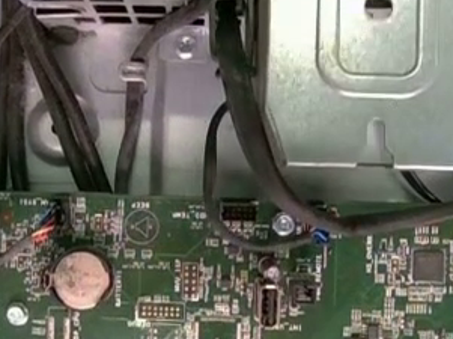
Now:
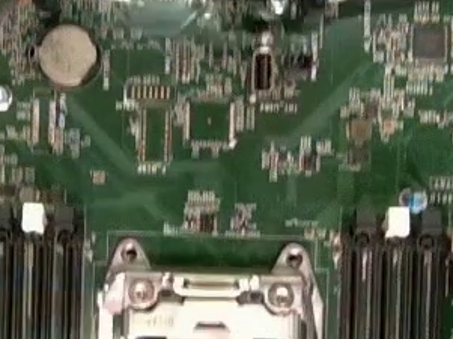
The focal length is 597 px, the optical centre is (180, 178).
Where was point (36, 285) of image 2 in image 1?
out of view
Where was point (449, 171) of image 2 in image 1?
out of view
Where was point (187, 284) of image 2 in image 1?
out of view
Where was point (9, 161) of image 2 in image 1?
out of view
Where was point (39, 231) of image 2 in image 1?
out of view
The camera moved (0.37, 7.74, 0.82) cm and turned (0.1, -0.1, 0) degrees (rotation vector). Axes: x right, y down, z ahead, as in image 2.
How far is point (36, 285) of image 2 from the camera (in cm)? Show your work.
Same point in image 1: out of view, so can't triangulate
Depth ≈ 20.2 cm
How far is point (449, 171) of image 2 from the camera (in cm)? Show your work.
Same point in image 1: out of view, so can't triangulate
Depth ≈ 20.2 cm
